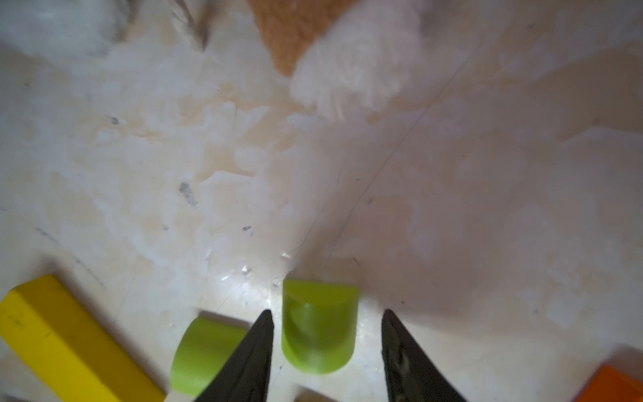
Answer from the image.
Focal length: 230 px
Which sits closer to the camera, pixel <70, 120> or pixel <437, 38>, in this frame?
pixel <437, 38>
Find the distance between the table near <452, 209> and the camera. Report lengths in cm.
around 9.7 cm
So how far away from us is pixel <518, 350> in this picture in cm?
around 10.3 cm
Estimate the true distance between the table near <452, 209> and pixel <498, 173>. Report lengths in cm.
around 2.2 cm
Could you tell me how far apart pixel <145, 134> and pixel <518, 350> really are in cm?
around 19.6 cm
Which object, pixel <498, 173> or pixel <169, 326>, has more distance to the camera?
pixel <169, 326>
